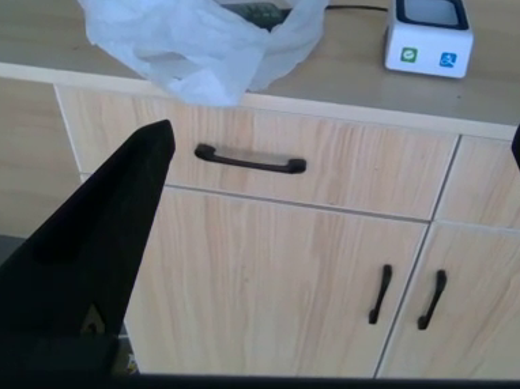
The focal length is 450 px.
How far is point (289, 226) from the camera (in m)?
0.570
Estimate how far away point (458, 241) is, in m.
0.556
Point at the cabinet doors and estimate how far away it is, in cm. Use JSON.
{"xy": [403, 294], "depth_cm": 63.0}
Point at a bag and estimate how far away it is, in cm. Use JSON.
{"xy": [199, 0], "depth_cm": 41.6}
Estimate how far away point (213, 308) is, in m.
0.699
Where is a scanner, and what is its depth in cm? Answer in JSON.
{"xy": [432, 31], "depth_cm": 49.4}
